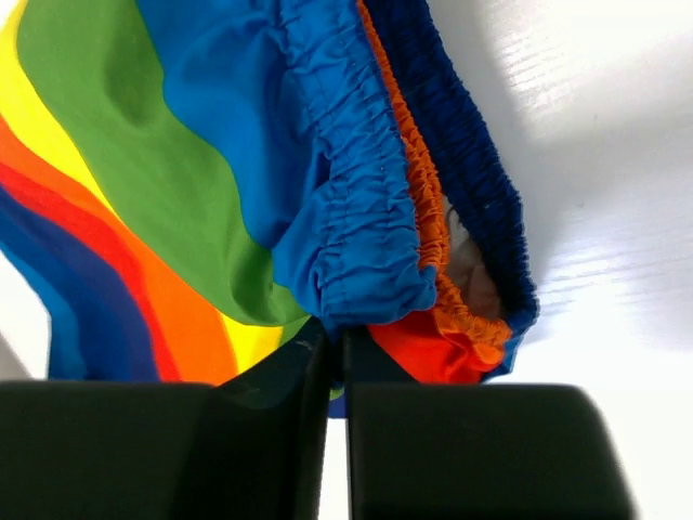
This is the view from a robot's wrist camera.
(1) What's the depth to the spot at pixel (386, 260)?
Solution: Looks like 11.7 centimeters.
(2) Assess if the spot at pixel (481, 41) is at a larger distance from the camera than the shorts near (357, 249). Answer yes or no.
Solution: yes
(3) Is the camera closer to the spot at pixel (38, 131) than to the spot at pixel (244, 178)? Answer yes or no.
Solution: no
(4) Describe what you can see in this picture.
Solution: Two dark gripper fingers reach in from the bottom of the view, at a brightly coloured piece of clothing with rainbow stripes and gathered, elastic-looking edges. The fabric lies on a shiny white surface.
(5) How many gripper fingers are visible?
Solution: Two fingers
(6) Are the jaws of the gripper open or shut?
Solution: The gripper is closed, with its fingers together on the fabric.
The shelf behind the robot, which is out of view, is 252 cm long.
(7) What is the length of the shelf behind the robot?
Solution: 252 cm
(8) Along the viewing direction, how far away is the spot at pixel (661, 330)?
Solution: Estimated at 15.7 centimeters.
